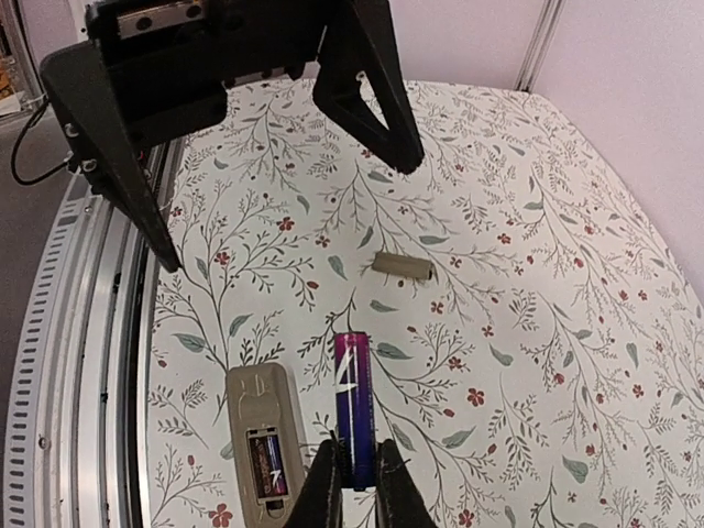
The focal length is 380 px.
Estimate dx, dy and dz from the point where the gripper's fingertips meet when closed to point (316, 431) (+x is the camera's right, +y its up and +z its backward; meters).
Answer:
(-0.030, -0.079, -0.176)

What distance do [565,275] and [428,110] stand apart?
347 mm

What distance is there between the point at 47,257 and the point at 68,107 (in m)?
0.369

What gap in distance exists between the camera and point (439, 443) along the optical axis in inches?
10.66

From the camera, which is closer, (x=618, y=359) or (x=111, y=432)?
(x=111, y=432)

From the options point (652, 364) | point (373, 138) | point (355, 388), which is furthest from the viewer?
point (652, 364)

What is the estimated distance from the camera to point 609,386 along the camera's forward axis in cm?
30.8

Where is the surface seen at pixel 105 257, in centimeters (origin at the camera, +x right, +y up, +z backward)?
(-26.6, 0.4, -34.2)

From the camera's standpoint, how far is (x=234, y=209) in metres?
0.399

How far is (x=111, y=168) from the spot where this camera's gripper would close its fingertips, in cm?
10.4

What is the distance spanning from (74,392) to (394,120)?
33.3 cm

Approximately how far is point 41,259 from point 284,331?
0.306m

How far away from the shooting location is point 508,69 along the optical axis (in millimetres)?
716

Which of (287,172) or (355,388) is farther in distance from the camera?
(287,172)

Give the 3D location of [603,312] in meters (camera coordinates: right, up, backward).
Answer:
(0.286, -0.059, -0.363)

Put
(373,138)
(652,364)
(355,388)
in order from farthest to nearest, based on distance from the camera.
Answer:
(652,364) → (373,138) → (355,388)

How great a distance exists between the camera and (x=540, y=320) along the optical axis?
1.150 ft

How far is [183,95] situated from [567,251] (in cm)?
44.1

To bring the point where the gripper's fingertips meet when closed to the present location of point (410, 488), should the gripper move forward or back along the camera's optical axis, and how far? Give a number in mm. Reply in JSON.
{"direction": "back", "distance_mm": 26}

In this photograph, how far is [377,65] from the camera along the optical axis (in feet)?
0.425

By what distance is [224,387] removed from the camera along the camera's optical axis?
0.282m

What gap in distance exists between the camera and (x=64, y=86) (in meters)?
0.078

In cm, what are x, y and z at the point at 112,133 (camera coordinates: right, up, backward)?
(-6.7, 3.6, -8.5)

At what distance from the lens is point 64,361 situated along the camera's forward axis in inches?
10.52

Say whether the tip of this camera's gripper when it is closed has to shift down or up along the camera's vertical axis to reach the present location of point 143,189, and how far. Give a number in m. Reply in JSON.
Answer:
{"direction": "up", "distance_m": 0.072}

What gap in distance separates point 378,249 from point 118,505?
33.9cm

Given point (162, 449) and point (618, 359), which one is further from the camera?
point (618, 359)
